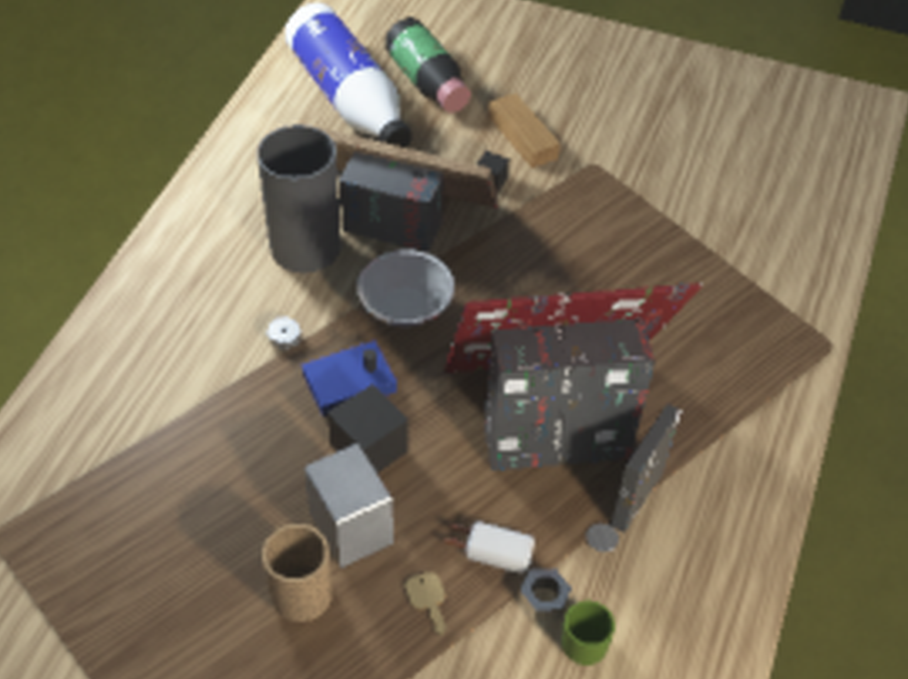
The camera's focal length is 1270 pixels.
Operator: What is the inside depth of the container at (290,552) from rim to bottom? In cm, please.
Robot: 6cm
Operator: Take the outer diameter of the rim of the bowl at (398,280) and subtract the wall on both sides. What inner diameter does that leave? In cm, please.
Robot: 7cm
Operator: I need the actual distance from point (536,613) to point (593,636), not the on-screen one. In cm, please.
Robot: 4cm
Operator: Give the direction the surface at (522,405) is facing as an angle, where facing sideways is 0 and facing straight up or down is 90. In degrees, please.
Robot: 0°
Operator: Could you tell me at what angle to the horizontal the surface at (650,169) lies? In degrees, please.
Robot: 0°
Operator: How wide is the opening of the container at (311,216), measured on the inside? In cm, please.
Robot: 6cm
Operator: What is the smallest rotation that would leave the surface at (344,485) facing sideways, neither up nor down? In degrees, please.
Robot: 89°
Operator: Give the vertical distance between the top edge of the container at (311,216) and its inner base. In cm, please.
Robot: 11cm
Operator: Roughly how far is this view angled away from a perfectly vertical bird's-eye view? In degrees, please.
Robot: 39°
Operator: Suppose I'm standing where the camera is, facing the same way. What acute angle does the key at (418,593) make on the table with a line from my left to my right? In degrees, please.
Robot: 70°
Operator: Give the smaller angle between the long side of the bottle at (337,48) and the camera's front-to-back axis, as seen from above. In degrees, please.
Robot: 31°
